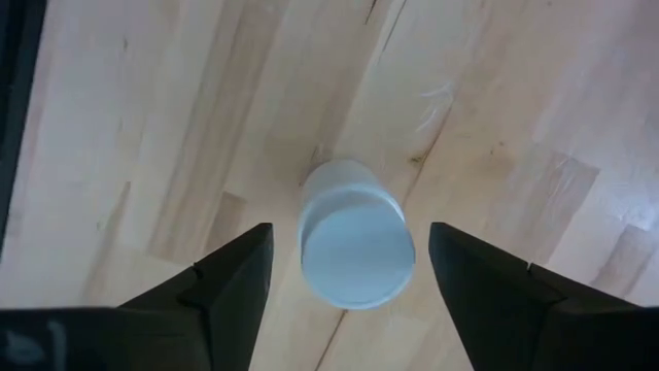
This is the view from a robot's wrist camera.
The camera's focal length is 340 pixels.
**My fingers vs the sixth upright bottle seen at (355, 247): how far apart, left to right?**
2 mm left

